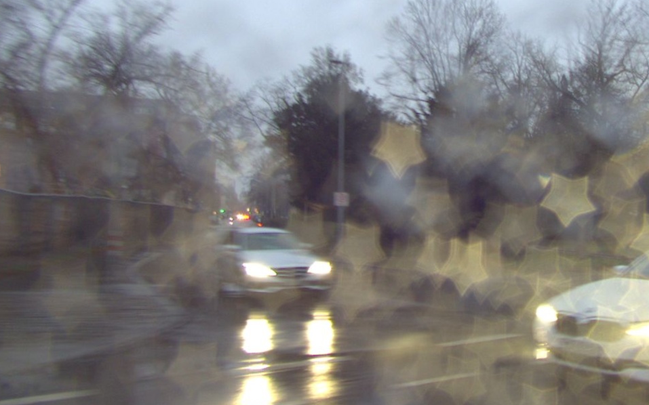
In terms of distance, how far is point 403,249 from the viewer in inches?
1133

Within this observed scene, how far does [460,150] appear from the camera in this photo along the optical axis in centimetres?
3164

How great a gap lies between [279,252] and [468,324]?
18.4 feet

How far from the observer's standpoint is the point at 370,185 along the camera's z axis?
39.7 meters

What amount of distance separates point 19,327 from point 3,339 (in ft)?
2.65

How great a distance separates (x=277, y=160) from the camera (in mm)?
44498

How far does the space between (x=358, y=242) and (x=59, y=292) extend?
652 inches

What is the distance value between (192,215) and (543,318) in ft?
179

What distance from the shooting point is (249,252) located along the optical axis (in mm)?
15125

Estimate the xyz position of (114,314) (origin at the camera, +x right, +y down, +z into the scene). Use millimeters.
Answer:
(-3405, 1793, 11645)

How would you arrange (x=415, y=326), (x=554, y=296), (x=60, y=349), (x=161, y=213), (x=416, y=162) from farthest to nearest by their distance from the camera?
(x=161, y=213) → (x=416, y=162) → (x=415, y=326) → (x=60, y=349) → (x=554, y=296)

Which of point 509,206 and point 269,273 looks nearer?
point 269,273

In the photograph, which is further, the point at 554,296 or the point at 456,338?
the point at 456,338

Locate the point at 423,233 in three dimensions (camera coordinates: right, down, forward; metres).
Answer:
(4.50, 1.34, 30.07)

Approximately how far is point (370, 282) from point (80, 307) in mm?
18160

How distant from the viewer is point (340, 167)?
4207 centimetres

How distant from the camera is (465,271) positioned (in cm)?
2231

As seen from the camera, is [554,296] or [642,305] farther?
[554,296]

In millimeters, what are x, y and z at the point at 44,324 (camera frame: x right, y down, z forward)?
(-4023, 1719, 10415)

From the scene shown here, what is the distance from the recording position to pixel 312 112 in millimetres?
43619

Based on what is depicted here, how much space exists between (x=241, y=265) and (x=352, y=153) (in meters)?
28.4

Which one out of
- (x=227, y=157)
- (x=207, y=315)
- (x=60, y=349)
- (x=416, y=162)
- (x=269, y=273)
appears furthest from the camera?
(x=227, y=157)

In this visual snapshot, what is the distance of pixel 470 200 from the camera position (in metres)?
33.4
